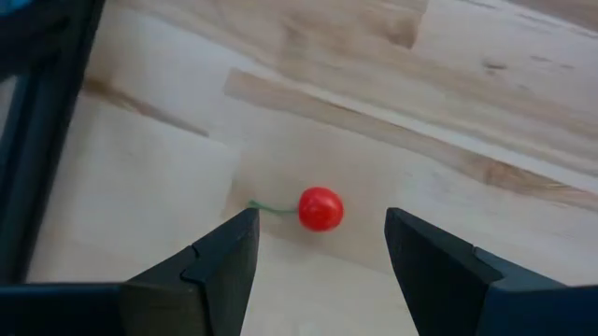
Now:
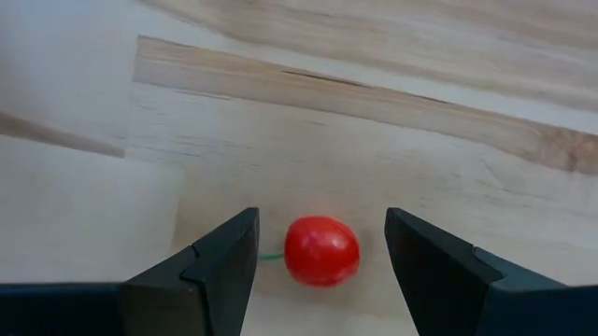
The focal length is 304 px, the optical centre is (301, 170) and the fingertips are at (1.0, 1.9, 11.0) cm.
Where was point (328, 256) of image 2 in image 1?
[325, 213]
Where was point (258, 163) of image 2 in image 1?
[287, 152]
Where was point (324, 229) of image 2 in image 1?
[324, 194]
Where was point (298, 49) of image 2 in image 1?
[322, 86]
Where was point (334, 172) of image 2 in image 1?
[333, 163]
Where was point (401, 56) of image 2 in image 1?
[383, 97]
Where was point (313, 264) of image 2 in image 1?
[315, 217]
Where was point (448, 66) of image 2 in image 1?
[411, 107]
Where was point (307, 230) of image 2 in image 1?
[314, 195]
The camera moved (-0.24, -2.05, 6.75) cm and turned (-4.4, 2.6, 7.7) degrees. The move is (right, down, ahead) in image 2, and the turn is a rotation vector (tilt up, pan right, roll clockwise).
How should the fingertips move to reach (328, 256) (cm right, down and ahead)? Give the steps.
In image 1: (325, 213)
Lens distortion: small
Without the rotation = (325, 213) rotated by (4.4, -2.6, -7.7) degrees = (315, 187)
Shift in y = 187 - 256 = -69 px
Pixels from centre = 187 - 170 = 17 px
Depth = (focal length · move down - pixels from centre · move ahead) / shift = (304 · (-2.05) - 17 · 6.75) / (-69) = (-623.2 - 114.75) / (-69) = -737.95 / (-69) = 10.7 cm
Right of the camera = (x - centre x) · depth / focal length = (328 - 301) · 10.7 / 304 = 1.0 cm
Down from the camera = (y - centre y) · depth / focal length = (256 - 170) · 10.7 / 304 = 3.0 cm
From the fingertips = (right, down, depth) - fingertips = (1.0, 3.0, 10.7) - (1.0, 1.9, 11.0) = (0.0, 1.1, -0.3) cm
Between the fingers? yes
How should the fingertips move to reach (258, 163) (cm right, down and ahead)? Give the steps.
In image 1: (287, 152)
Lens distortion: small
Without the rotation = (287, 152) rotated by (4.4, -2.6, -7.7) degrees = (269, 131)
Shift in y = 131 - 163 = -32 px
Pixels from centre = 131 - 170 = -39 px
Depth = (focal length · move down - pixels from centre · move ahead) / shift = (304 · (-2.05) - (-39) · 6.75) / (-32) = (-623.2 - (-263.25)) / (-32) = -359.95 / (-32) = 11.2 cm
Right of the camera = (x - centre x) · depth / focal length = (258 - 301) · 11.2 / 304 = -1.6 cm
Down from the camera = (y - centre y) · depth / focal length = (163 - 170) · 11.2 / 304 = -0.3 cm
From the fingertips = (right, down, depth) - fingertips = (-1.6, -0.3, 11.2) - (1.0, 1.9, 11.0) = (-2.6, -2.2, 0.2) cm
Between the fingers? no
